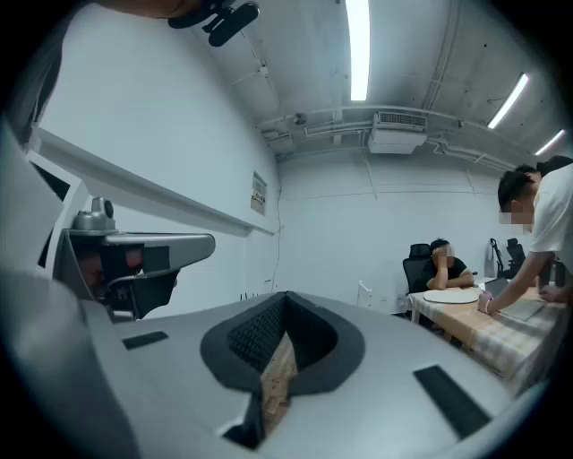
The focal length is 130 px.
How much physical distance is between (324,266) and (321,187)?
130.4cm

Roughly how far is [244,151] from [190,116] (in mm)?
769

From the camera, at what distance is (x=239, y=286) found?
147.1 centimetres

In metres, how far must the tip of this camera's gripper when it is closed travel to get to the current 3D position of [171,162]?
1.019

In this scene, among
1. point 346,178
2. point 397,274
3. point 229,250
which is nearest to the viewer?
point 229,250

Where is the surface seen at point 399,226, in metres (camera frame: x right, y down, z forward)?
(1.743, -0.026, 1.743)

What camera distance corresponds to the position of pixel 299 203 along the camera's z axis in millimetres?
2304

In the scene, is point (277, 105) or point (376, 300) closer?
point (277, 105)

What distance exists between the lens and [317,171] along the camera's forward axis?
2.293m

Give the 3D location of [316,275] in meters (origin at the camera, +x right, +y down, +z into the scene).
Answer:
(0.455, 0.739, 2.010)

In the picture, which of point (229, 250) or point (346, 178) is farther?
point (346, 178)

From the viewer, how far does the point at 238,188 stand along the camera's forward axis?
1.343 meters

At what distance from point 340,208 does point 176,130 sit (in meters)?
2.180

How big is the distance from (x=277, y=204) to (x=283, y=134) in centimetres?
115.9

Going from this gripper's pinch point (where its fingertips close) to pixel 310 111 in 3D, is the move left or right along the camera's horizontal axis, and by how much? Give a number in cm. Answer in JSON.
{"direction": "right", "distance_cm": 30.6}

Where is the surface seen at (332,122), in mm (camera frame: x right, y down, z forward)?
(694, -1614, 1704)

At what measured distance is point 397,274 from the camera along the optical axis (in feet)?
5.354

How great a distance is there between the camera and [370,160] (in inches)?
79.93

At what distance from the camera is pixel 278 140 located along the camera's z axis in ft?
6.525

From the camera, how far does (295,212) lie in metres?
2.301

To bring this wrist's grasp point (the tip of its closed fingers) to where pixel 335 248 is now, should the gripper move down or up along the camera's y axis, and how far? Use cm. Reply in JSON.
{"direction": "down", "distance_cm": 26.6}

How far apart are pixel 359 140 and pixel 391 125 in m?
0.659

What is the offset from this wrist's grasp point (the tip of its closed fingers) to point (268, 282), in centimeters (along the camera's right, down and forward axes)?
(-28.0, 77.6, 184.7)

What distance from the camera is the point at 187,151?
0.757 metres

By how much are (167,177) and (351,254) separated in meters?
2.232

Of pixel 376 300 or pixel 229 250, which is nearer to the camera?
pixel 229 250

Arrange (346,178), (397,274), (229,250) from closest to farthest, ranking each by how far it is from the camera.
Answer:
(229,250)
(397,274)
(346,178)
